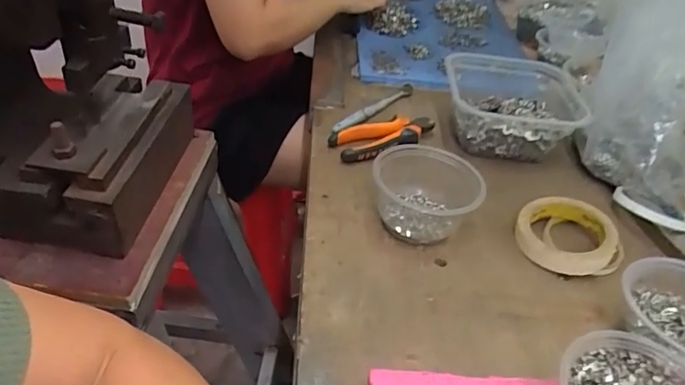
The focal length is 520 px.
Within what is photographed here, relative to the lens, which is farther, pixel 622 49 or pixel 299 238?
pixel 299 238

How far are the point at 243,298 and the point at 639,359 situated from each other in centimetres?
69.4

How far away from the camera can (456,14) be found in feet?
3.362

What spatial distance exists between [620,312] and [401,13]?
73.2cm

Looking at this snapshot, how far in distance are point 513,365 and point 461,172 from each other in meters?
0.211

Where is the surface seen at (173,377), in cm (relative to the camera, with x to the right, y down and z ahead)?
(-10.4, 11.4, 31.8)

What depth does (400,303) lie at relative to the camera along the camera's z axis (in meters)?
0.479

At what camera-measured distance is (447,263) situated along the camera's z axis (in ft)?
1.721

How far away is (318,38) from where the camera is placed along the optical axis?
903mm

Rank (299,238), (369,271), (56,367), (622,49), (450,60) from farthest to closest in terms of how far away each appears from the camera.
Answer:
(299,238)
(450,60)
(622,49)
(369,271)
(56,367)

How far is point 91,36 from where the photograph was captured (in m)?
0.473

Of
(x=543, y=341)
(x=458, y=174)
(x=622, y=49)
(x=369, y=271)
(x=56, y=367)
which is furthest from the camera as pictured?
(x=622, y=49)

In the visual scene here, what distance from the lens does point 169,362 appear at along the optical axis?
33.2 cm

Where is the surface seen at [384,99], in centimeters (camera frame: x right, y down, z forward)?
(6.2, -13.8, 76.7)

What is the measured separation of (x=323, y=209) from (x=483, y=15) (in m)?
0.677

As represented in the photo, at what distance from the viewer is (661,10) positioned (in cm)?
61.0

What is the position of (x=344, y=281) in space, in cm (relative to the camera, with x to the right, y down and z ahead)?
(0.2, 8.5, 49.4)

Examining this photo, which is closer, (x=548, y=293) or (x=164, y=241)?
(x=548, y=293)

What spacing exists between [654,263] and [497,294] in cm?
14.2

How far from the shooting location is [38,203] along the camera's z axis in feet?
1.630

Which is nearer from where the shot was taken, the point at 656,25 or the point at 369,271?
the point at 369,271

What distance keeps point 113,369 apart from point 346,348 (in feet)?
0.645

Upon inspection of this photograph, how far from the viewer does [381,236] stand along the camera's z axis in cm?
54.4
